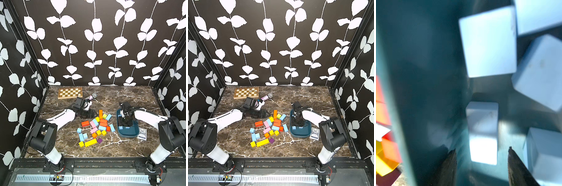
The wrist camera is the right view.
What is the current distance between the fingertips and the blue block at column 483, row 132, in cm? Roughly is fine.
I estimate 2 cm.
